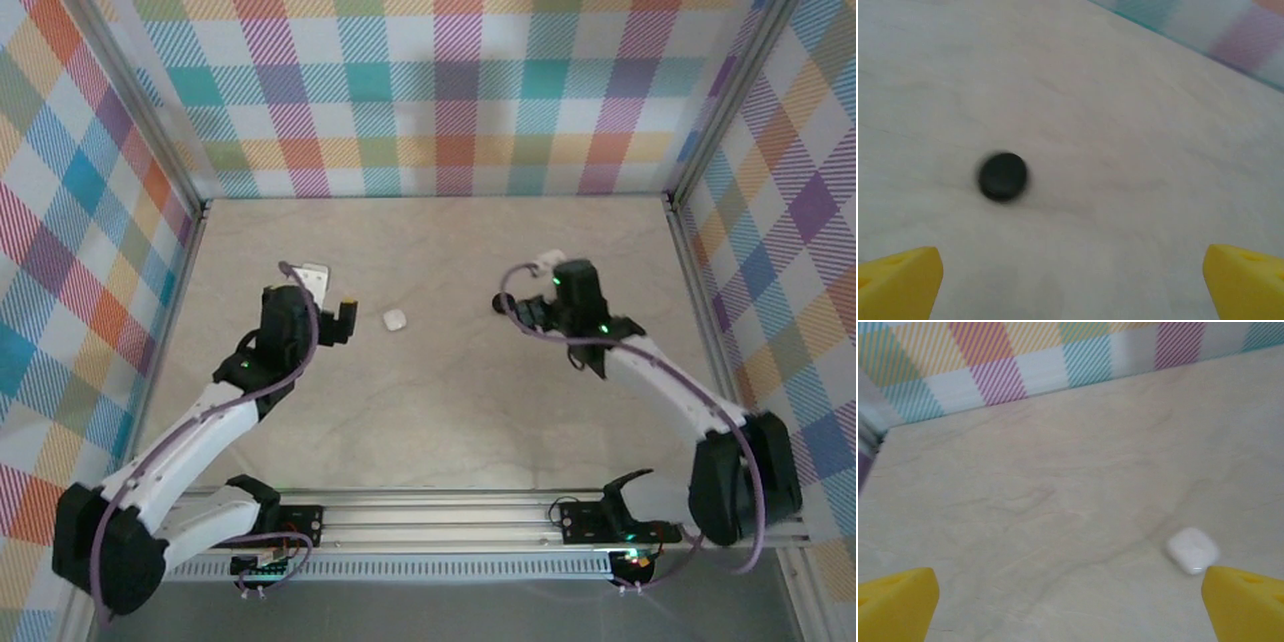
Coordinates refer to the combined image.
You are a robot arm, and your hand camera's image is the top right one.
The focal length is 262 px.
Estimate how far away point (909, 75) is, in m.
0.28
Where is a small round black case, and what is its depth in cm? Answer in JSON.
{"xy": [1002, 176], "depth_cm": 24.0}
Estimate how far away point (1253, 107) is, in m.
0.40
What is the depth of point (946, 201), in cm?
23.7
